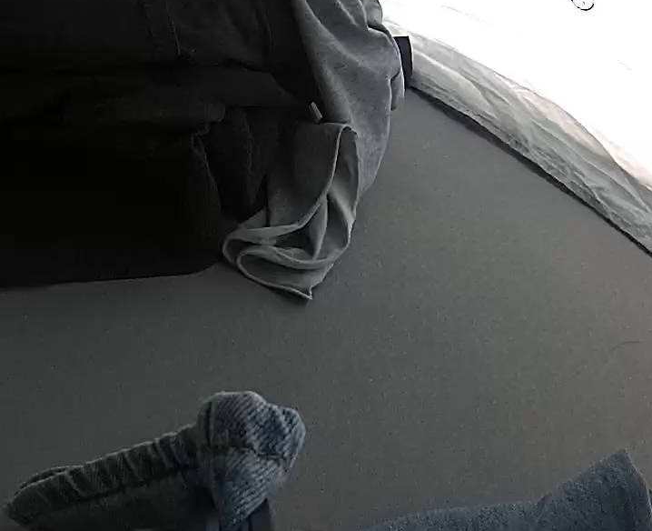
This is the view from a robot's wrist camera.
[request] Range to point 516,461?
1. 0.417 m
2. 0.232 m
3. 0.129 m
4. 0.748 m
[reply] 1
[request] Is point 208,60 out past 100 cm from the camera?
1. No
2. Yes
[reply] 1
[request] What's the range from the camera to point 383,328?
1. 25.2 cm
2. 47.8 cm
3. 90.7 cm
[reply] 2
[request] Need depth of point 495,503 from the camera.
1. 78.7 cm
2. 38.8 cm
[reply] 2
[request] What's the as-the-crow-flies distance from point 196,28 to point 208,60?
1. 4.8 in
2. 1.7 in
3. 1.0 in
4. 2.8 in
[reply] 3
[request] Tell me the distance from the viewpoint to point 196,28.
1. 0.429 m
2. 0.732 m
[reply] 1
